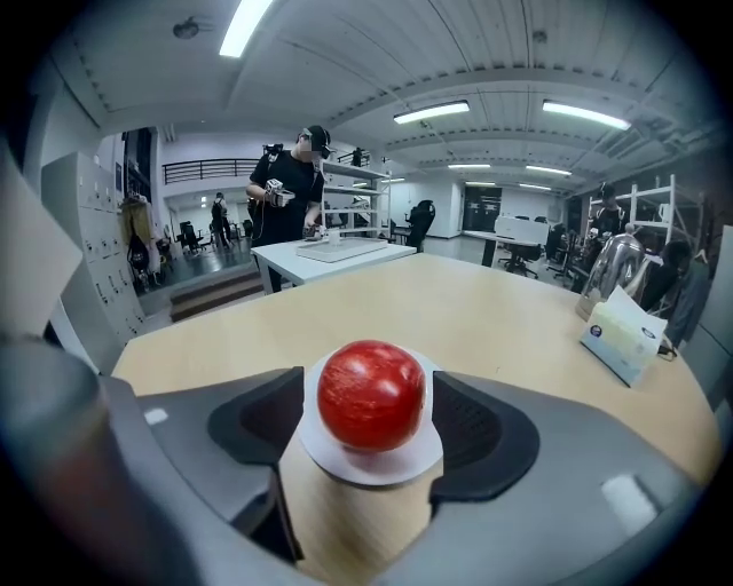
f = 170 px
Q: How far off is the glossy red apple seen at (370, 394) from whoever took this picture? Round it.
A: 8 cm.
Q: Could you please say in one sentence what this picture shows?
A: A gripper's two jaws are positioned on either side of a red apple on a white plate, on a wooden table in a large indoor workspace.
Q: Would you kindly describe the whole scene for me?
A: In the foreground, a gripper reaches towards a red apple on a white plate, with a tissue box further along the light wooden table. Behind it, a person in dark clothing and a cap stands at a white table, with shelves nearby. The wide room also has lockers on the left, office chairs and long ceiling lights.
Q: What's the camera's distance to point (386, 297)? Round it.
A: 36 cm.
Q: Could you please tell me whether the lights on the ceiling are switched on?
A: Yes, they are on.
